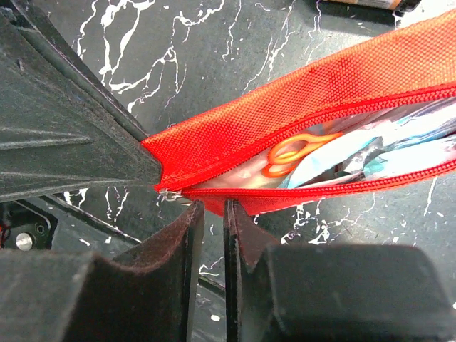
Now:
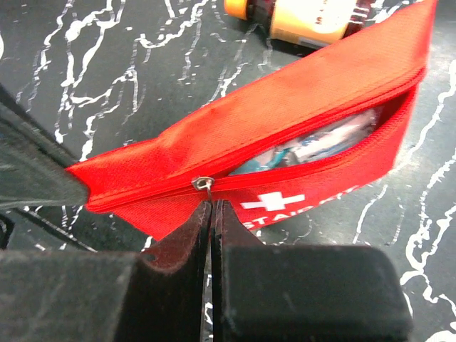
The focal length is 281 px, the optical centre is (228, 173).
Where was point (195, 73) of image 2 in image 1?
[239, 47]
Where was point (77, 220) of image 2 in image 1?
[122, 211]
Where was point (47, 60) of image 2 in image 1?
[82, 49]
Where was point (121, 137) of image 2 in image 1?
[164, 121]
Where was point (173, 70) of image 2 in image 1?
[215, 47]
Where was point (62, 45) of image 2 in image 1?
[98, 32]
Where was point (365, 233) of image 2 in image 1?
[437, 203]
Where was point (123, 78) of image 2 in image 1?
[163, 60]
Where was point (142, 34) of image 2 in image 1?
[180, 12]
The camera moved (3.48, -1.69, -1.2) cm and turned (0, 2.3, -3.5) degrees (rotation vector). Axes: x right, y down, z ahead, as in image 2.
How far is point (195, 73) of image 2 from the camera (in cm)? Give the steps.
In image 1: (239, 47)
Lens distortion: small
With the camera's turn undone = (239, 47) rotated by (0, -2.3, 3.5) degrees = (235, 48)
Shift in x = 235 - 195 = 40 px
Pixels from centre = 235 - 228 = 7 px
Depth = (focal length * move right - pixels from centre * move ahead) / shift = (281 * 3.48 - 7 * (-1.2)) / 40 = (977.88 - (-8.4)) / 40 = 986.28 / 40 = 24.7 cm
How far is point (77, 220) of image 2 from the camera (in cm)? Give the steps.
In image 1: (122, 211)
Lens distortion: small
With the camera's turn undone = (122, 211) rotated by (0, -2.3, 3.5) degrees = (107, 205)
Shift in x = 107 - 77 = 30 px
Pixels from centre = 107 - 228 = -121 px
Depth = (focal length * move right - pixels from centre * move ahead) / shift = (281 * 3.48 - (-121) * (-1.2)) / 30 = (977.88 - 145.2) / 30 = 832.68 / 30 = 27.8 cm
